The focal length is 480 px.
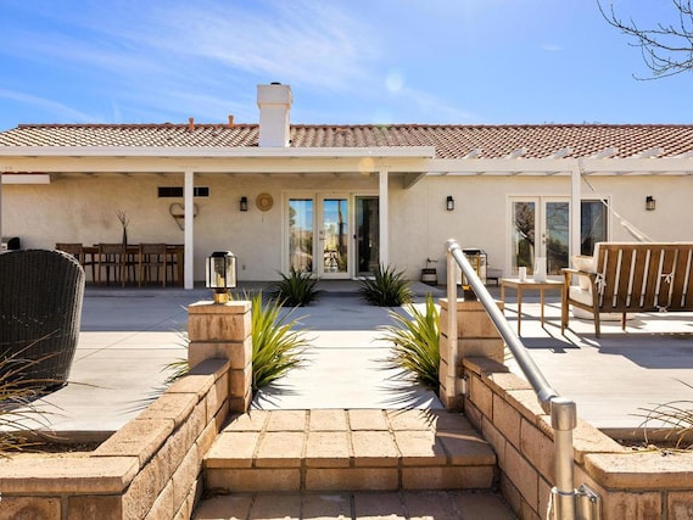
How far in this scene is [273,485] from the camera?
223 centimetres

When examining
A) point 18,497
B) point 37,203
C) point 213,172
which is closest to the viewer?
point 18,497

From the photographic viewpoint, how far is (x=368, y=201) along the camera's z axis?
11368mm

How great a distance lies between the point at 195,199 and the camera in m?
11.0

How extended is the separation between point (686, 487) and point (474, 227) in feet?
32.7

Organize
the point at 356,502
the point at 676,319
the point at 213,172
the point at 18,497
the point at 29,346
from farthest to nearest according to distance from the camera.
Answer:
the point at 213,172 → the point at 676,319 → the point at 29,346 → the point at 356,502 → the point at 18,497

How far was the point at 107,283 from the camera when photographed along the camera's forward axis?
10038 millimetres

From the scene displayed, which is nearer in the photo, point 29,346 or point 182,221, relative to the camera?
point 29,346

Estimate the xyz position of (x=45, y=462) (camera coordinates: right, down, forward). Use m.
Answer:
(-0.93, 0.63, 1.47)

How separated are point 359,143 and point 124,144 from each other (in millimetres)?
5084

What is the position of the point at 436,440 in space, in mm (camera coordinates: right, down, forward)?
(454, 910, 2425)

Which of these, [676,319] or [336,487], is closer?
[336,487]

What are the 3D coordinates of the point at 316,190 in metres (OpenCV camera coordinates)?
(-0.72, -1.63, 11.23)

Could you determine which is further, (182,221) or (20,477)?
(182,221)

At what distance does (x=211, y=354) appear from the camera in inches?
109

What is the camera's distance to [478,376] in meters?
2.60

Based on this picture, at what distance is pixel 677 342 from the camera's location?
462 cm

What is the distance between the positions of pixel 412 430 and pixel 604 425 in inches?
37.3

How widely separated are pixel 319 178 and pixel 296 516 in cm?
956

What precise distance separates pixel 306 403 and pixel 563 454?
1916mm

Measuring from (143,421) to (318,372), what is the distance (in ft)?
6.37

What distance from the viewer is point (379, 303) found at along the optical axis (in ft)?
24.2

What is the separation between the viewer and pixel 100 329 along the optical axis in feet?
17.6
